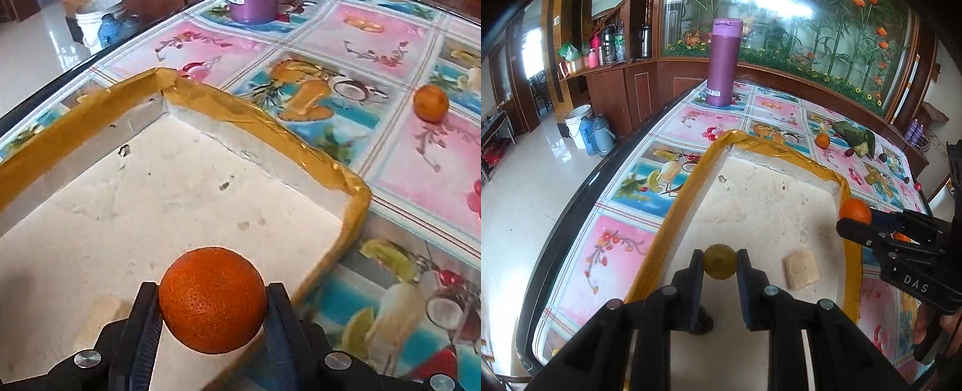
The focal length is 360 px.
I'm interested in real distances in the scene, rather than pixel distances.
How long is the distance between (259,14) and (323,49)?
10.0cm

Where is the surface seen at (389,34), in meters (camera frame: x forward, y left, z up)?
(0.372, -0.182, 0.192)

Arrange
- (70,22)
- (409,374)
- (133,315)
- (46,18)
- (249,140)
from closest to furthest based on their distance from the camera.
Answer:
(133,315) < (409,374) < (249,140) < (70,22) < (46,18)

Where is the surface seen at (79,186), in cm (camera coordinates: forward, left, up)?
(24.1, 11.7, 0.7)

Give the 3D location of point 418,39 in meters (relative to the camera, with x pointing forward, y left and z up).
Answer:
(0.359, -0.217, 0.185)

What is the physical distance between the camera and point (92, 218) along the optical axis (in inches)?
8.81

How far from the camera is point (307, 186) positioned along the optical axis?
218mm

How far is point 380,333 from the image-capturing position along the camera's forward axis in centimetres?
16.9

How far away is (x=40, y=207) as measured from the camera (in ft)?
0.757

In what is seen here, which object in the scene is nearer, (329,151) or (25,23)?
(329,151)

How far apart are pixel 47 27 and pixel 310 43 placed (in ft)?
10.207

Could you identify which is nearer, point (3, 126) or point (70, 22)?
point (3, 126)

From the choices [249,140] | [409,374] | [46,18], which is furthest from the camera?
[46,18]

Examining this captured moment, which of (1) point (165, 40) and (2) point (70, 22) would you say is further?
(2) point (70, 22)

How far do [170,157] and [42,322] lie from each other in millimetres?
143

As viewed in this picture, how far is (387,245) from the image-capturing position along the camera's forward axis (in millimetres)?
202

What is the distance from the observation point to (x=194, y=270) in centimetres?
10.3

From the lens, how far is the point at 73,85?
332mm

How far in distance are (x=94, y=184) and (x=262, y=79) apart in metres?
0.178

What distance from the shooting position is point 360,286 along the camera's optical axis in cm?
18.7

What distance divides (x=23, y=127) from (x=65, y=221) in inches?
5.82

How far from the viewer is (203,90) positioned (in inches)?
9.34

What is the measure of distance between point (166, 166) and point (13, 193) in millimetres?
113
